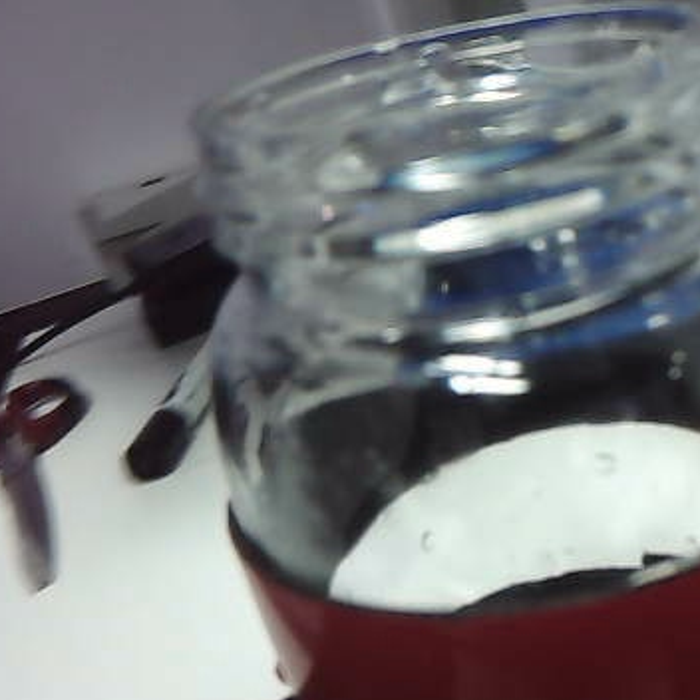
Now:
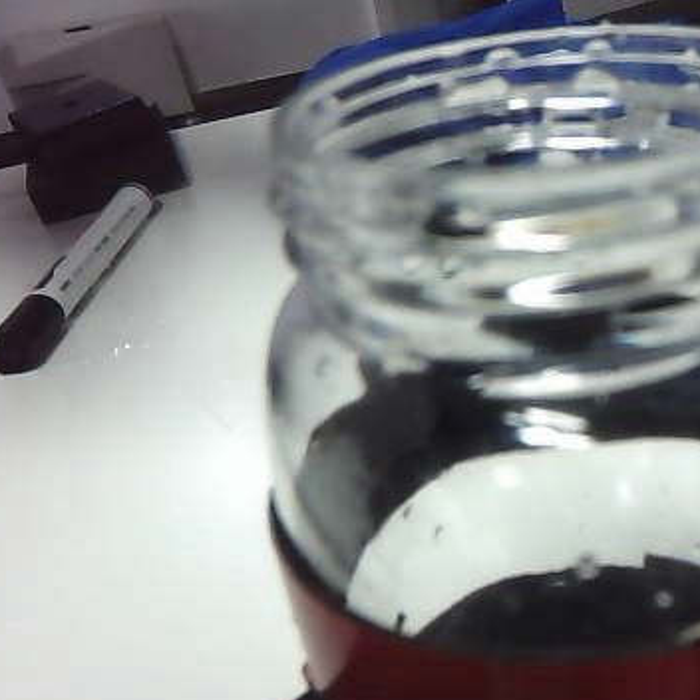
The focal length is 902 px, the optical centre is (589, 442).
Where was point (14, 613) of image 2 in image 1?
[176, 692]
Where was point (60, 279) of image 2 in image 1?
[184, 393]
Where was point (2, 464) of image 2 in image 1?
[149, 562]
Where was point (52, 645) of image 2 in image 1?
out of view
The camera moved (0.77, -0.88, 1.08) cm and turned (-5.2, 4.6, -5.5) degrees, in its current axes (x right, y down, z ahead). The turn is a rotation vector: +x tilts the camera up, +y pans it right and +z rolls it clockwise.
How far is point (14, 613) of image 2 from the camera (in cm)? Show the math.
In image 1: (176, 692)
Lens distortion: small
Without the rotation = (176, 692) rotated by (5.2, -4.6, 5.5) degrees = (75, 570)
Parallax in x = 75 - 14 = 61 px
Pixels from centre = 75 - 589 = -514 px
Depth = (focal length * move right - pixels from centre * move ahead) / parallax = (902 * 0.77 - (-514) * 1.08) / 61 = (694.54 - (-555.12)) / 61 = 1249.66 / 61 = 20.5 cm
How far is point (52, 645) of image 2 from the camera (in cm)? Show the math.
In image 1: out of view, so can't triangulate
Depth by eye: about 20.0 cm
